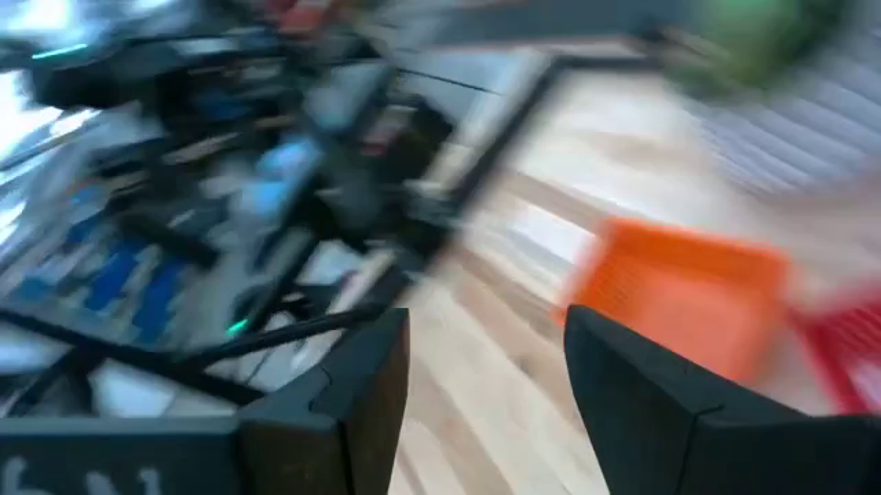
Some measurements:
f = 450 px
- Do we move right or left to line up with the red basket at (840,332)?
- Hmm, right.
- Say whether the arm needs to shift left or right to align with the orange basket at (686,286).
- Going by the photo, right.
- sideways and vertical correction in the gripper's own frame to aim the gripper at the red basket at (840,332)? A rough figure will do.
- It's 0.27 metres right and 0.11 metres down in the gripper's frame.
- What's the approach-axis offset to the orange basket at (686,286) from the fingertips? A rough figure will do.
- 0.27 metres forward.
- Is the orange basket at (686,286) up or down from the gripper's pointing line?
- You'd move down.
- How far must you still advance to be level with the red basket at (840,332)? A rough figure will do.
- The red basket at (840,332) is 0.17 metres ahead.
